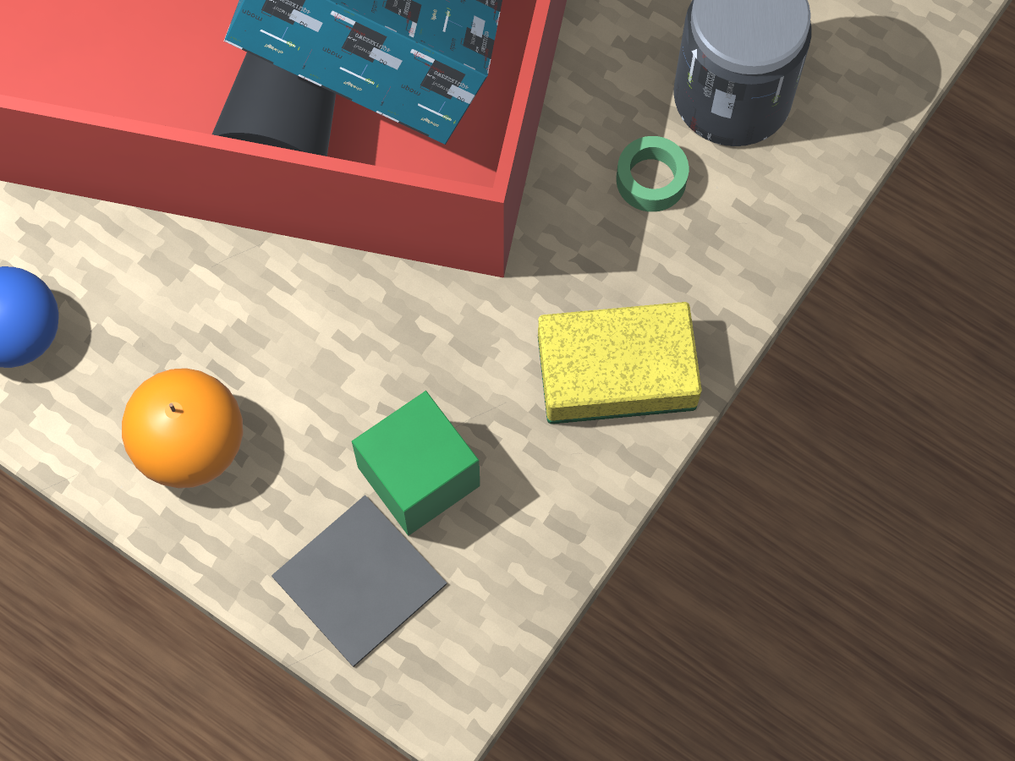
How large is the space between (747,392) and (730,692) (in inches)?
13.35

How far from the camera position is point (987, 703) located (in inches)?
80.80

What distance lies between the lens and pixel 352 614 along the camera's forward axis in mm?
1239

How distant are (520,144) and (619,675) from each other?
945 millimetres

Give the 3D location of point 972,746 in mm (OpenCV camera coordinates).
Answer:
(489, 385, 2037)

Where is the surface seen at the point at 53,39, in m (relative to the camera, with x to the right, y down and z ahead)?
(-0.324, -0.244, 1.382)

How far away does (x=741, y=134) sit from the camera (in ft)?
4.372

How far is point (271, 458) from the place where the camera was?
127.8cm

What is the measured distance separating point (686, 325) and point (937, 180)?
1.079 meters

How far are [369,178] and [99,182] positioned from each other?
212 millimetres

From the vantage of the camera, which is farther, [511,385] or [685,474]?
[685,474]

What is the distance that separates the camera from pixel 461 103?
123.3 centimetres

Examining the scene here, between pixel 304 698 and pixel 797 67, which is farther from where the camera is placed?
pixel 304 698

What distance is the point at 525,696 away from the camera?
4.072ft

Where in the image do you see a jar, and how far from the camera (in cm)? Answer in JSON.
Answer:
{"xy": [740, 67], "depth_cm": 125.3}

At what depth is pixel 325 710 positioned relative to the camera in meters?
2.049

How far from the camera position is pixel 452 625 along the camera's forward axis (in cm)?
124.0

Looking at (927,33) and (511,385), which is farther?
(927,33)
